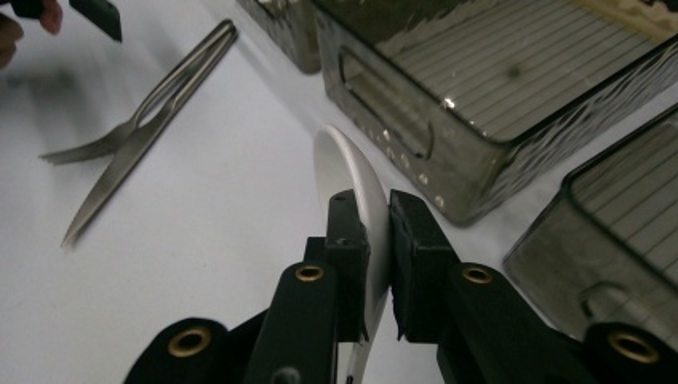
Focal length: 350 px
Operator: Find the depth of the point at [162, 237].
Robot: 21.6 cm, roughly.
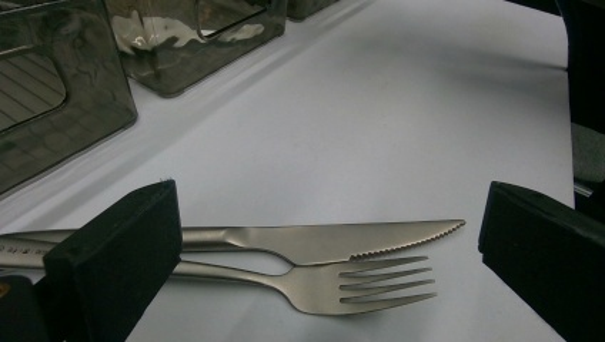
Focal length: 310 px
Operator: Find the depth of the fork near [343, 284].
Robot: 14.4 cm, roughly.
